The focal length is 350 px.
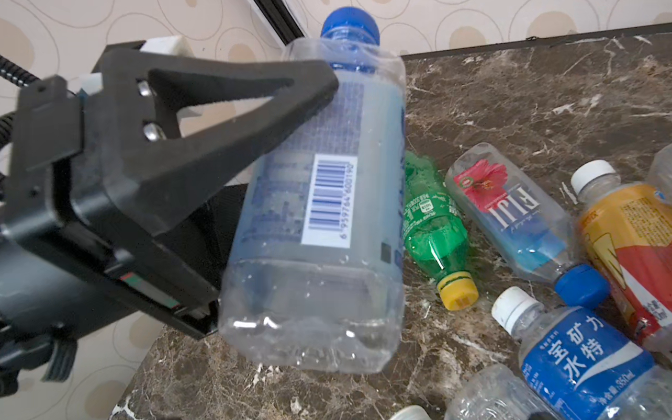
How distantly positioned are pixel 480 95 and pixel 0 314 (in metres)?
0.46

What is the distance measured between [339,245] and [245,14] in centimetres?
64.4

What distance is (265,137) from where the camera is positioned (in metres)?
0.12

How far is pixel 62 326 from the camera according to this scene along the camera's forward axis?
131 mm

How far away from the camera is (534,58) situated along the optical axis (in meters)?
0.42

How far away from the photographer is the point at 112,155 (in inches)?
4.00

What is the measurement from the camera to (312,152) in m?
0.13

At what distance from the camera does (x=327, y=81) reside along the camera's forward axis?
13.1cm

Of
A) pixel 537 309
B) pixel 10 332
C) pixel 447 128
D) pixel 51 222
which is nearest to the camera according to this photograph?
pixel 51 222

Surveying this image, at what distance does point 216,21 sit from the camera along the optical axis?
2.004 feet

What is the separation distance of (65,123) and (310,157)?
0.07 metres

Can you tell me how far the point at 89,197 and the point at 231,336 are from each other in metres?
0.05

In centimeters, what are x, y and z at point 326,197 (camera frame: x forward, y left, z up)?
(11.9, 0.3, 0.4)

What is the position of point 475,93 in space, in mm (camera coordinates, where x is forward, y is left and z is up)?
(443, -177, 136)

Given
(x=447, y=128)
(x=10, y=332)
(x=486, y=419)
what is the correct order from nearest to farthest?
(x=10, y=332), (x=486, y=419), (x=447, y=128)

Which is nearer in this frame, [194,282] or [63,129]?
[63,129]

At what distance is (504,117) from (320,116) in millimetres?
337

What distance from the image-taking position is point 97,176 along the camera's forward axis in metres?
0.10

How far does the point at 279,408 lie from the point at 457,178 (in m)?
0.29

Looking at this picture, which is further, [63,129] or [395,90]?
[395,90]

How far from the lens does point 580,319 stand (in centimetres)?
21.1

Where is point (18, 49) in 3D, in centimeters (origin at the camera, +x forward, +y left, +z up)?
(44.9, 37.5, 17.6)

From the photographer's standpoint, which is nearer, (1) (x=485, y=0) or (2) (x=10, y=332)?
(2) (x=10, y=332)
